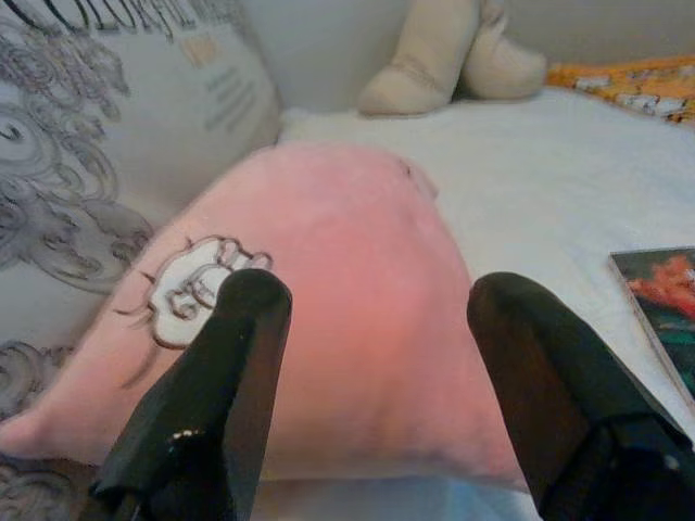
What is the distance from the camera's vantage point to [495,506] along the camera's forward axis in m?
0.270

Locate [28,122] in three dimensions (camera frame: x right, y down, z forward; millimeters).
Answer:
(-226, -99, 308)

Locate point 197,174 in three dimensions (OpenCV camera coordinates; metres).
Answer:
(-0.175, -0.100, 0.504)

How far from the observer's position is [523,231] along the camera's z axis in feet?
1.775

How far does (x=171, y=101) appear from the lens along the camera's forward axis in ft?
1.658

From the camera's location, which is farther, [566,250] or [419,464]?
[566,250]

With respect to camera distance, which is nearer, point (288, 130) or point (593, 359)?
point (593, 359)

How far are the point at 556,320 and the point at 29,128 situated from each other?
0.361 meters

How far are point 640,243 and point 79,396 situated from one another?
0.536m

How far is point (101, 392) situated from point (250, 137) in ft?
1.969

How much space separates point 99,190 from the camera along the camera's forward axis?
34.6 centimetres

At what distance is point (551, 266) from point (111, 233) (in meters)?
0.417

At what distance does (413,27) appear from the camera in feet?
3.583

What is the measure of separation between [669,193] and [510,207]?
213 millimetres

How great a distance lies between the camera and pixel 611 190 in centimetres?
62.0

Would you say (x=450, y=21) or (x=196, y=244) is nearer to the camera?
(x=196, y=244)

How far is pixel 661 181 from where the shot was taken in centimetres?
62.8

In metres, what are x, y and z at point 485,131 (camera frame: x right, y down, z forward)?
(0.274, -0.264, 0.894)

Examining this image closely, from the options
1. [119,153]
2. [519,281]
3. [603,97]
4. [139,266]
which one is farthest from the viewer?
[603,97]

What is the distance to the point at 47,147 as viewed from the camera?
31.5cm

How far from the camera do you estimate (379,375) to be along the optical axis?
22.7 centimetres

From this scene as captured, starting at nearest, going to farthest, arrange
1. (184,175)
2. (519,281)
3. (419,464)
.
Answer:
(519,281) → (419,464) → (184,175)

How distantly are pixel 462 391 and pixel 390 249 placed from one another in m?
0.102
